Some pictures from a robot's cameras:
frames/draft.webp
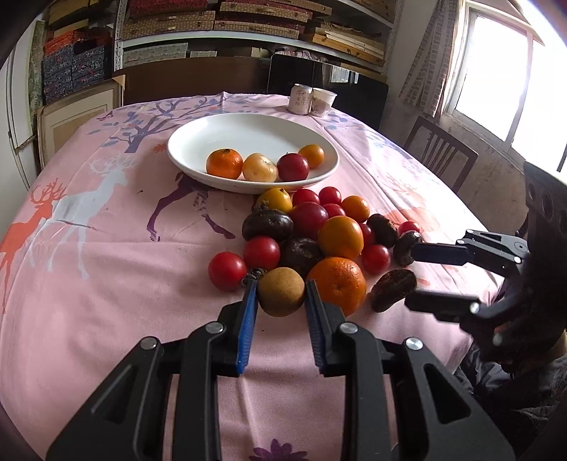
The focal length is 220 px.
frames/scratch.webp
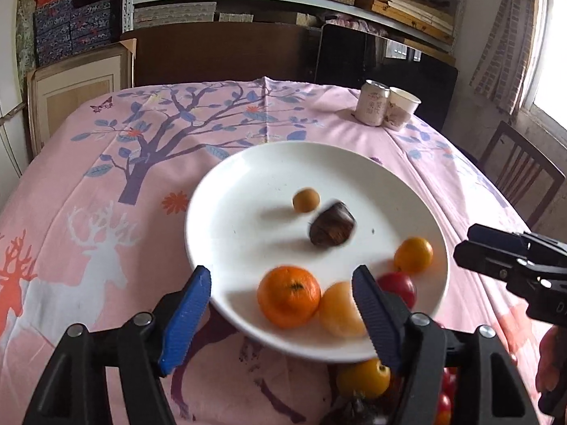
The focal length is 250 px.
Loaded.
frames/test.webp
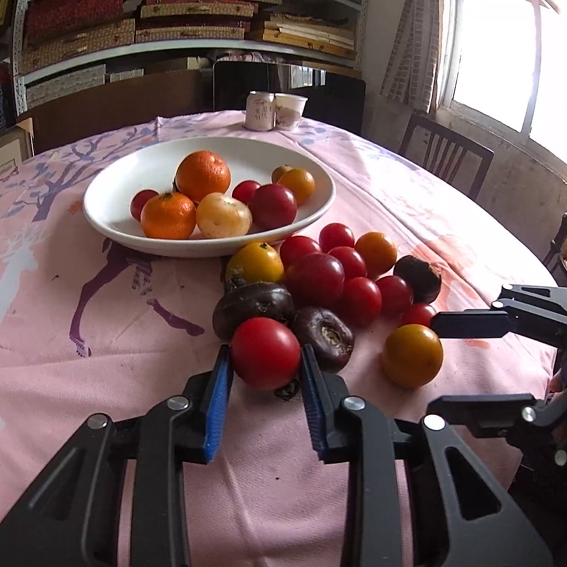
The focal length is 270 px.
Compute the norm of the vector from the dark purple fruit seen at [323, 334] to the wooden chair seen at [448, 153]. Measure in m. 1.006 metres
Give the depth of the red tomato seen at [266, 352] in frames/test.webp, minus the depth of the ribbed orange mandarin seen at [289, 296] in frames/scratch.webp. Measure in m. -0.048 metres
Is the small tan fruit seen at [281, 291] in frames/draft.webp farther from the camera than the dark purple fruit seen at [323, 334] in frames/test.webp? no
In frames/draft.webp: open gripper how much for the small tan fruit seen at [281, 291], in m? 0.025 metres
